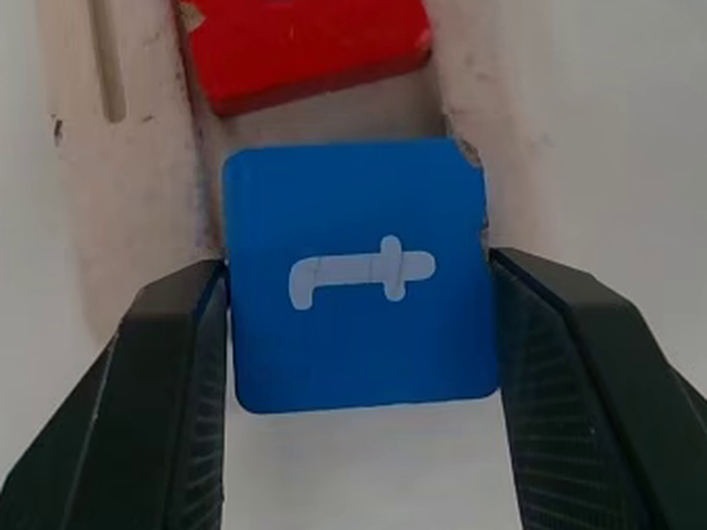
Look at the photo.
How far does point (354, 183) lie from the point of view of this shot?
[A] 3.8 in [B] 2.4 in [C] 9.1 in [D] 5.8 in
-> A
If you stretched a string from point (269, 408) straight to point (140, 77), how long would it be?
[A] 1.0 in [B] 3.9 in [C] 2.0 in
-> C
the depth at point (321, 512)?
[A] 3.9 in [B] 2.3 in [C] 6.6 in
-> A
